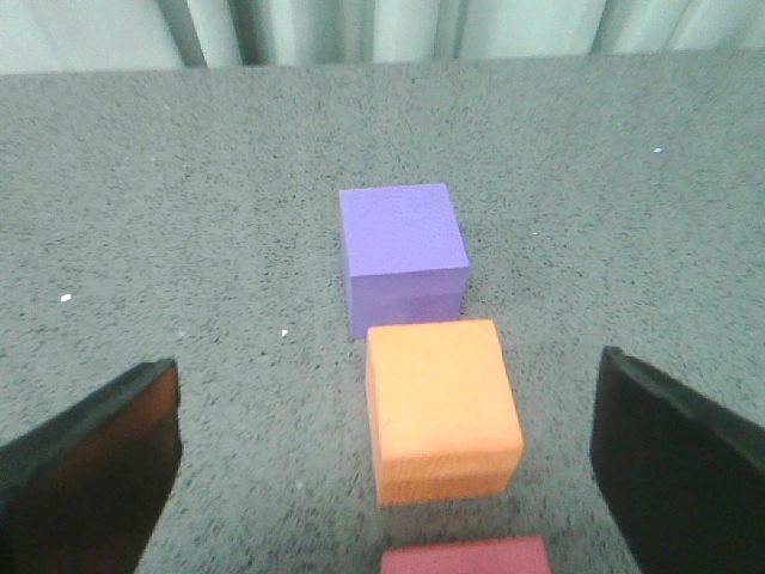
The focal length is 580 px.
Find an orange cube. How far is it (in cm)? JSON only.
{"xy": [445, 427], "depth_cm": 23.8}
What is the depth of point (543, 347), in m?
0.331
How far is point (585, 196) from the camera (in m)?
0.407
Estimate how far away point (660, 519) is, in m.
0.081
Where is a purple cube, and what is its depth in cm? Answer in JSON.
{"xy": [404, 257], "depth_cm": 29.1}
